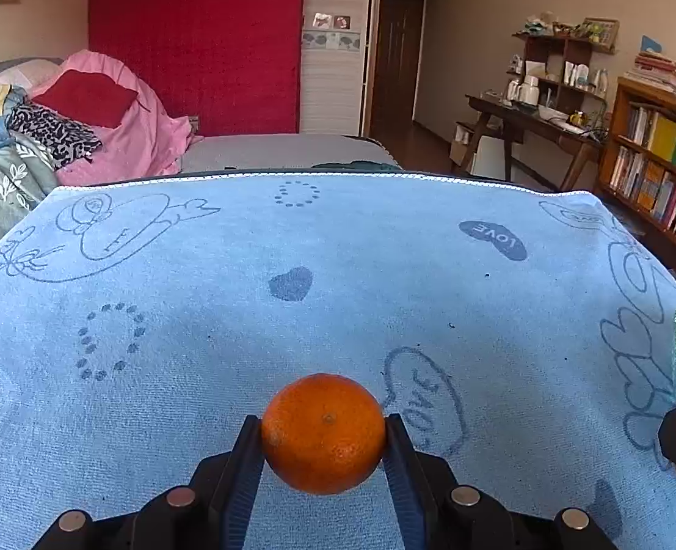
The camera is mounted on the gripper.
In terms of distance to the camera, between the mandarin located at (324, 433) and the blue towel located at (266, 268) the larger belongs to the blue towel.
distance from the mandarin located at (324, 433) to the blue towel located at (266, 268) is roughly 0.6 ft
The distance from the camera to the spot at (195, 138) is 6.7 ft.
